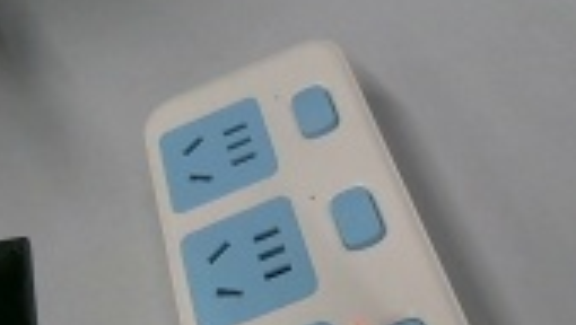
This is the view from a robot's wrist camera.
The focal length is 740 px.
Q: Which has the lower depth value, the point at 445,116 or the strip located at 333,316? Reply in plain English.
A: Looks like the strip located at 333,316.
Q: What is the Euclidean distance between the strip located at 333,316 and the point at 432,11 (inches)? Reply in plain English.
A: roughly 5.5 inches
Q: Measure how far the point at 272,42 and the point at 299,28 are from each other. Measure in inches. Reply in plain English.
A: Around 0.5 inches, point to point.
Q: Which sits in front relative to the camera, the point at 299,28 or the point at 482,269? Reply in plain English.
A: I'd say the point at 482,269.
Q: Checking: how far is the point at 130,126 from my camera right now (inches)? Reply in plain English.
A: It's about 11.5 inches away.
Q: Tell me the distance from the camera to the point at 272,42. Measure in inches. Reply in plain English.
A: It's 11.6 inches away.
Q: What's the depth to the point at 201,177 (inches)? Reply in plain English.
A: 8.9 inches, roughly.
